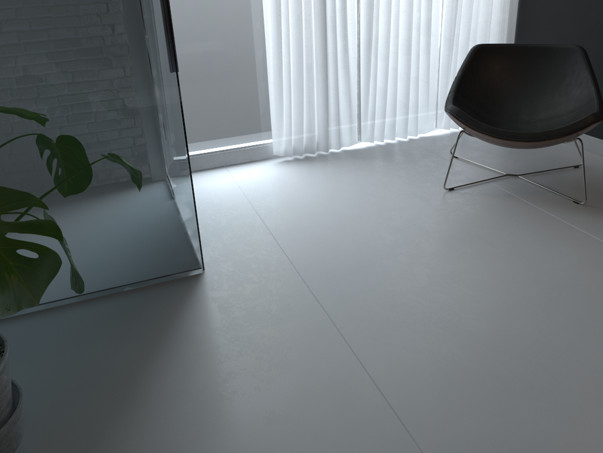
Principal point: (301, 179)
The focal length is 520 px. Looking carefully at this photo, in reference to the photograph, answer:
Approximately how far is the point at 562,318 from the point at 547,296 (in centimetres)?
13

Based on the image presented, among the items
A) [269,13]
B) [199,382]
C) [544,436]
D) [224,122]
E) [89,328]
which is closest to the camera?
[544,436]

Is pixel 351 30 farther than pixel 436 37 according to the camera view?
No

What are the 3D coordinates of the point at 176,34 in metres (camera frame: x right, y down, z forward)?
(-0.72, -0.84, 3.02)

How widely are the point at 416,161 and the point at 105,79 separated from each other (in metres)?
2.03

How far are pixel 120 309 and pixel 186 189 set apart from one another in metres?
0.52

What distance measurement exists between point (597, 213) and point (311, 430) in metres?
1.85

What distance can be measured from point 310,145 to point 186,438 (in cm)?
224

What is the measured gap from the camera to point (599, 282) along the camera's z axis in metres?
1.98

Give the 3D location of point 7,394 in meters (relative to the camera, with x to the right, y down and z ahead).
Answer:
(-0.77, 0.56, 1.37)

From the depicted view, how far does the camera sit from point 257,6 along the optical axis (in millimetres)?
3124

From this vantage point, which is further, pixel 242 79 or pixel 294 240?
pixel 242 79

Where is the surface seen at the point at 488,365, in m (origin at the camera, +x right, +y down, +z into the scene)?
(0.58, 0.57, 1.61)

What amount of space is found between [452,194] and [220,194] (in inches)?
50.0

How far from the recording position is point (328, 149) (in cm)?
346

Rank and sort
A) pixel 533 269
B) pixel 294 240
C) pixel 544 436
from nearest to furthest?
pixel 544 436 < pixel 533 269 < pixel 294 240

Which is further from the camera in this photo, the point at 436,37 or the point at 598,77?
the point at 436,37

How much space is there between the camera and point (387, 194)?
2824mm

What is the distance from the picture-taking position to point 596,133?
10.5 ft

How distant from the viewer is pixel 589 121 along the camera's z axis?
2426mm

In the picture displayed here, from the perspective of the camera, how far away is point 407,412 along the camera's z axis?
146 cm

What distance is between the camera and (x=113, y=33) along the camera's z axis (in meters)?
1.75

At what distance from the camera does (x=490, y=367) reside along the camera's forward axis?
160 centimetres
